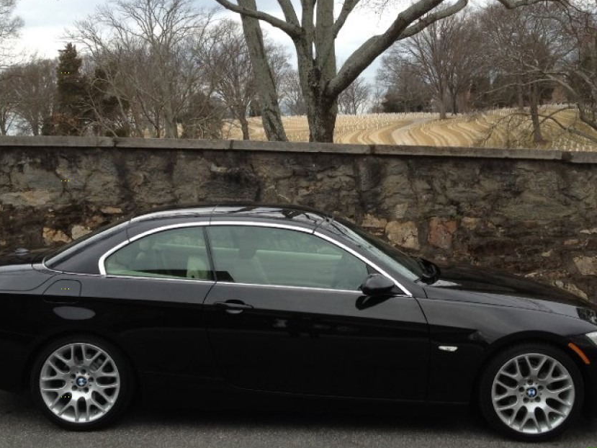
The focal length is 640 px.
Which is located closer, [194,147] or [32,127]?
[194,147]

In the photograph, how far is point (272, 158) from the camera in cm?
697

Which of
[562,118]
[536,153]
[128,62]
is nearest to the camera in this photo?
[536,153]

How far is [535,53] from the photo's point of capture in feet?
84.5

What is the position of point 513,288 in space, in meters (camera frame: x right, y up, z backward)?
(1.40, -0.42, -4.24)

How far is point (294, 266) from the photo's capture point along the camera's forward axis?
4069mm

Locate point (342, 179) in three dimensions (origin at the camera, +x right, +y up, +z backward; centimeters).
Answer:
(48, 48, -700)

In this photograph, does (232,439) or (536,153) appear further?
(536,153)

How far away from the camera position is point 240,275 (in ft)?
13.1

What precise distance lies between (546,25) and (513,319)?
22198 millimetres

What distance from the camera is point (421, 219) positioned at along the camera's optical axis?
275 inches

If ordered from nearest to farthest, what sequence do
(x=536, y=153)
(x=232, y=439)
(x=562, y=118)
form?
(x=232, y=439)
(x=536, y=153)
(x=562, y=118)

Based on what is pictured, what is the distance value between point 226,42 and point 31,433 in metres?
35.4

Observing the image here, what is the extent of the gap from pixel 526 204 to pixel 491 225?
16.9 inches

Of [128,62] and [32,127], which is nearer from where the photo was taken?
[128,62]

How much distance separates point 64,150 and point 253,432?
4.20 meters

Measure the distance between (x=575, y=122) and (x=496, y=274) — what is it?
26529 mm

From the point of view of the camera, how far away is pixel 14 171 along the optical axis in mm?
6795

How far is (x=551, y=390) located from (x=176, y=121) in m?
36.3

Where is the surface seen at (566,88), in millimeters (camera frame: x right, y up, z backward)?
(10548, 5322, -25406)

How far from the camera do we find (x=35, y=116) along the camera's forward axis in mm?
48328

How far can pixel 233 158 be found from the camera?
22.9 ft

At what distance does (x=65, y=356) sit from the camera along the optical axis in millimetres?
3909
